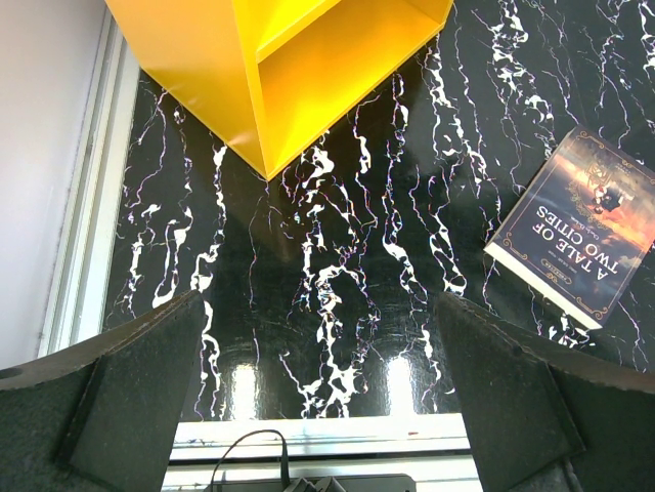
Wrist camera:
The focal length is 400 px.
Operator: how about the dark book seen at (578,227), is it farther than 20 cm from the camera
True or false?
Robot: True
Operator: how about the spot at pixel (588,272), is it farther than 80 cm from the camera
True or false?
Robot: False
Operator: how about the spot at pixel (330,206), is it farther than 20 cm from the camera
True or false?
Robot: True
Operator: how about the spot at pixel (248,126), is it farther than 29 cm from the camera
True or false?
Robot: True
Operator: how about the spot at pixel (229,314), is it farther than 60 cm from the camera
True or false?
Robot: False
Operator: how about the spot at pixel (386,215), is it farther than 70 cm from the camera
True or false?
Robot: False
